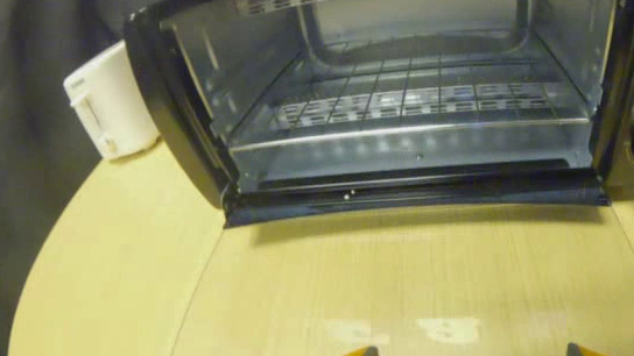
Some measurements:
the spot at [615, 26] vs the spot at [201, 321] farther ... the spot at [201, 321]
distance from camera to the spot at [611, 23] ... 13.7 centimetres
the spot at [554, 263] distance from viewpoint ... 19.3 centimetres
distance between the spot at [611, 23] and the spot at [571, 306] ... 18.4 centimetres
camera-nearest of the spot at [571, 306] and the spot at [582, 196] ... the spot at [571, 306]
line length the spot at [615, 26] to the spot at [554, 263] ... 16.7 centimetres
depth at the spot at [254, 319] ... 24.2 centimetres
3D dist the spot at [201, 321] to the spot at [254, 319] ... 4.9 centimetres
